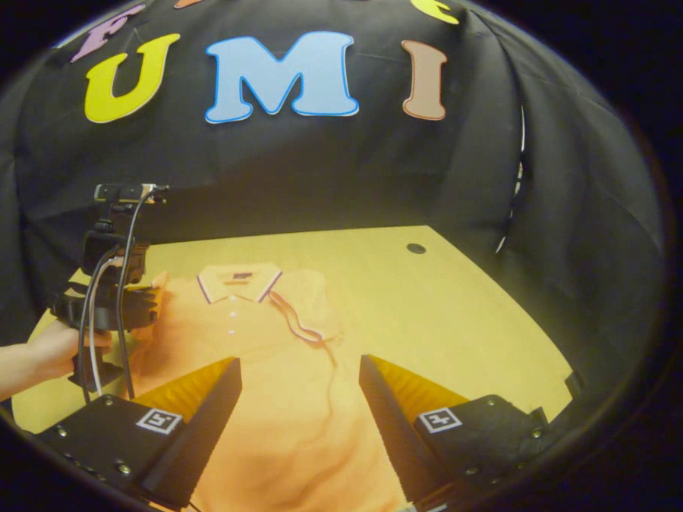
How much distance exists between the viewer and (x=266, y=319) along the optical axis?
0.376 metres

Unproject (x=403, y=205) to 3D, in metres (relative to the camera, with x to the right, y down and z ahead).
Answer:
(0.191, -0.170, 0.704)

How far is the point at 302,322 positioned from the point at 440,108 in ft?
2.260

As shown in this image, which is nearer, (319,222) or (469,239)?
(319,222)

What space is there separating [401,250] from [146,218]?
27.50 inches

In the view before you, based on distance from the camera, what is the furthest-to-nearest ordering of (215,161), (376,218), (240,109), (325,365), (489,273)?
(489,273) > (376,218) > (215,161) > (240,109) > (325,365)

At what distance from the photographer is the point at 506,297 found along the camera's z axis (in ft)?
1.575

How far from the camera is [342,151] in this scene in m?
0.544

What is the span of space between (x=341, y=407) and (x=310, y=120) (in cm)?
61.7

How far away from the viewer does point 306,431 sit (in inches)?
8.56

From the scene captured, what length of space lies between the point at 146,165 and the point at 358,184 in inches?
21.92

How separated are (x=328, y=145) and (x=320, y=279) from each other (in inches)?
14.07

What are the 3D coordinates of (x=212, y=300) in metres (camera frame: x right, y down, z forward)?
(-0.235, 0.094, 0.391)

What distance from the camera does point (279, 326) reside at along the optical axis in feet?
1.203

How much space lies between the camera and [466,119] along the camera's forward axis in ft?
1.760

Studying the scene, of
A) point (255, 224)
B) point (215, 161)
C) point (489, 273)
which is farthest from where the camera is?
point (489, 273)

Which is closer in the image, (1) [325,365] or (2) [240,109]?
(1) [325,365]

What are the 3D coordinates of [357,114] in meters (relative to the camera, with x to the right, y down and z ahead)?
(0.055, -0.381, 0.487)

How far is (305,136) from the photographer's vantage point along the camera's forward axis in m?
0.496

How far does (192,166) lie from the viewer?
0.458 metres

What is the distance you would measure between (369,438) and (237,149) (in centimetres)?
65.6

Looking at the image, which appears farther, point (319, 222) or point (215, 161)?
point (319, 222)

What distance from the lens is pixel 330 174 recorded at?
576mm
